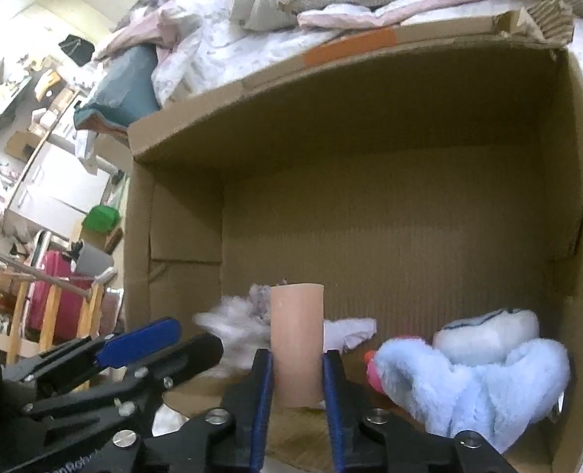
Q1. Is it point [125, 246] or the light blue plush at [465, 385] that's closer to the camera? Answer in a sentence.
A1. Comparing how far point [125, 246] and the light blue plush at [465, 385] are from the camera, the nearer is the light blue plush at [465, 385].

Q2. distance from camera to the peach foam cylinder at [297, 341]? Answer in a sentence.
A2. Relative to the camera, the peach foam cylinder at [297, 341] sits at a depth of 115 mm.

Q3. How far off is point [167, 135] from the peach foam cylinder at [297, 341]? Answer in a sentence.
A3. The distance separating the peach foam cylinder at [297, 341] and point [167, 135] is roughly 159 mm.

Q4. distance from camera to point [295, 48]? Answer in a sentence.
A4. The range from the camera to point [295, 48] is 498 mm.

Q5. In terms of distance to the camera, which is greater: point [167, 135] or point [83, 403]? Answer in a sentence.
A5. From the camera's viewpoint, the farther of point [167, 135] and point [83, 403] is point [167, 135].

